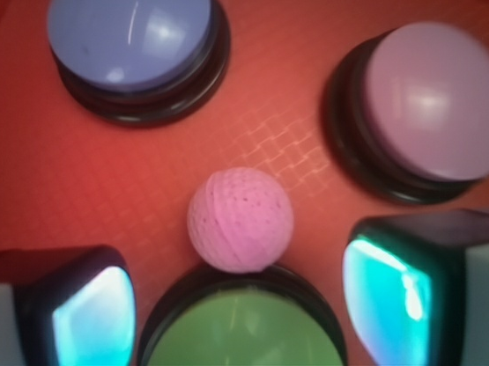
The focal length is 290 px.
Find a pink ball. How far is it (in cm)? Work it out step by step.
Position in the image: (240, 219)
Edges: (187, 220), (293, 220)
Apparent size = 293 - 187 = 106 px
Physical size ≈ 3.9 cm
Distance from the camera = focal length · physical size / apparent size = 290 · 3.9 / 106 = 10.7 cm
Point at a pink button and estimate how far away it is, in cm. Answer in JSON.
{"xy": [440, 102], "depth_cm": 11.1}
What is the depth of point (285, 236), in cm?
10.5
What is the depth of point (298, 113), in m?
0.142
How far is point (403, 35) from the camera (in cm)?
11.7
